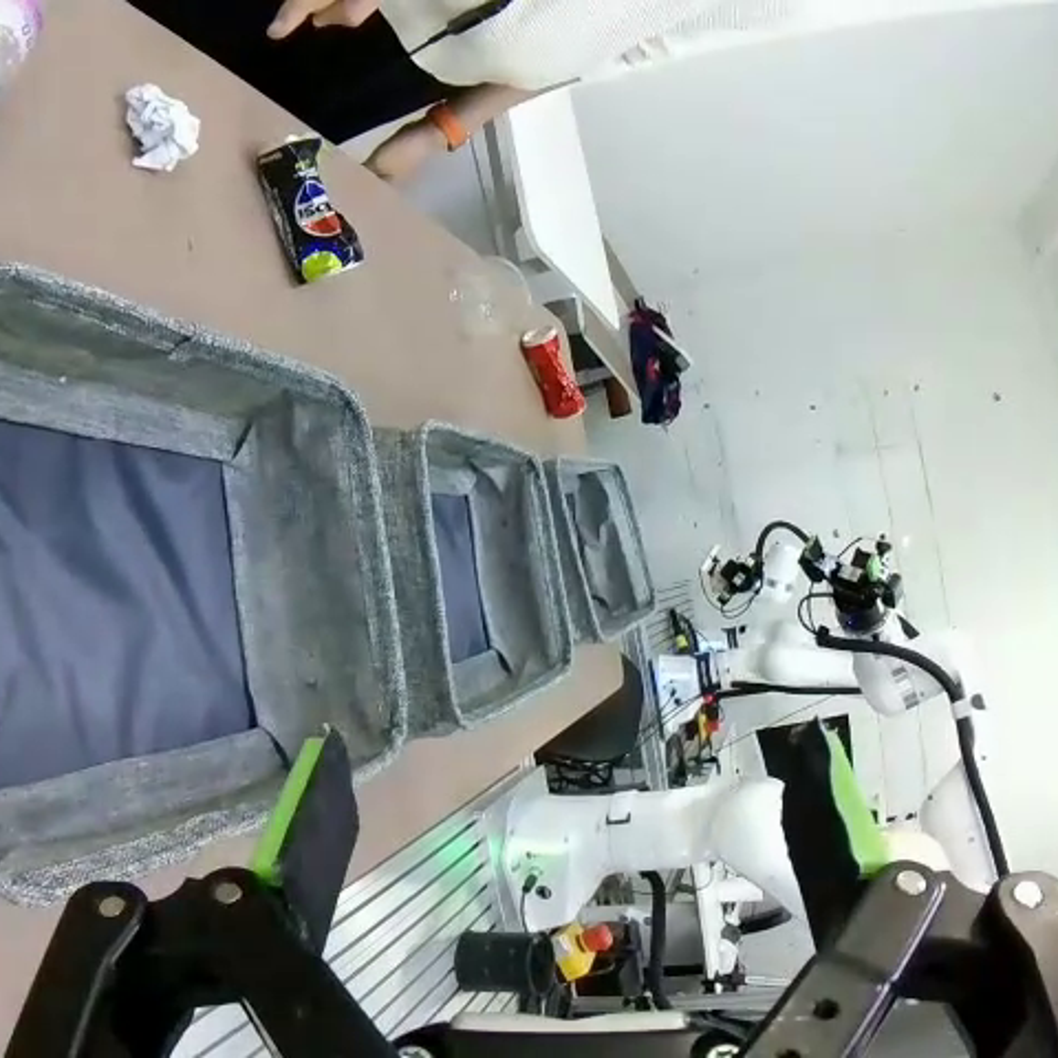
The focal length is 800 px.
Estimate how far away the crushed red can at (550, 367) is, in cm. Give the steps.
Physical span ≈ 13.1 cm
Endpoints: (536, 328), (568, 415)
Span in pixels = sqrt((568 - 536)^2 + (415 - 328)^2) = 93 px
Depth = focal length * physical span / span in pixels = 800 * 13.1 / 93 = 112.7 cm
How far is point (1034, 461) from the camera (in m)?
3.231
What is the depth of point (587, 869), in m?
1.012
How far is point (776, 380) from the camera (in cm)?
371.7
